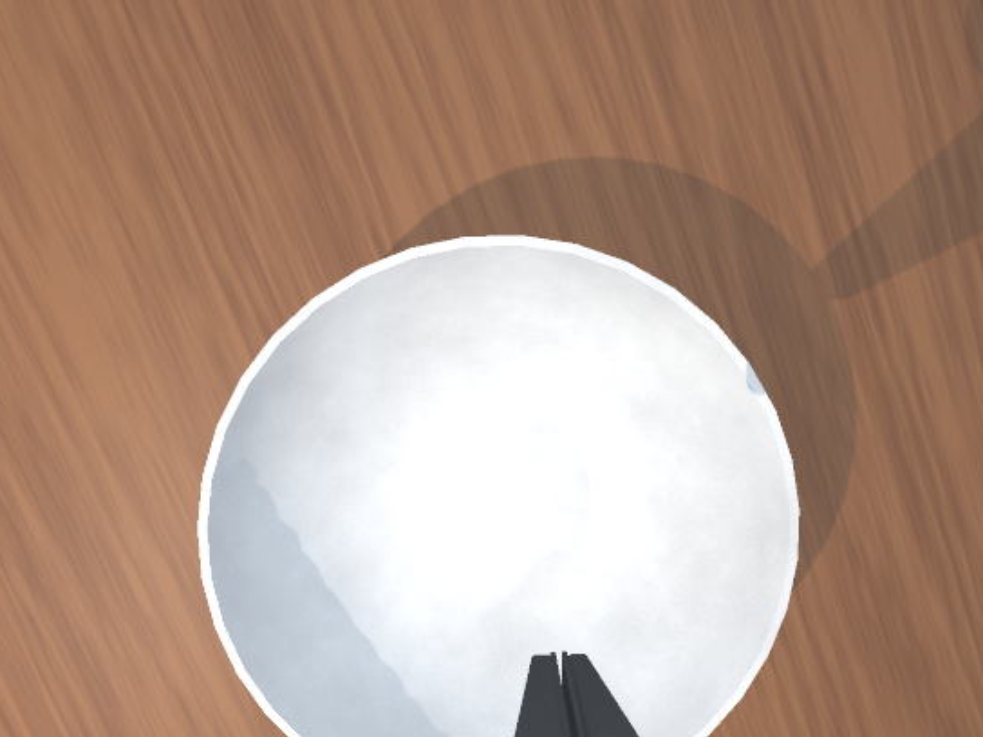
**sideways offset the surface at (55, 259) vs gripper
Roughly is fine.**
Left by 19 cm

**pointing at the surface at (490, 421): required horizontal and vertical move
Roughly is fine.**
Left by 1 cm; up by 3 cm

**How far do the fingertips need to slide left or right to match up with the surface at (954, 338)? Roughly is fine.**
Right by 18 cm

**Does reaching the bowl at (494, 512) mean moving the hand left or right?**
Left

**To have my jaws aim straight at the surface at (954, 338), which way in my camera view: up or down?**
Up

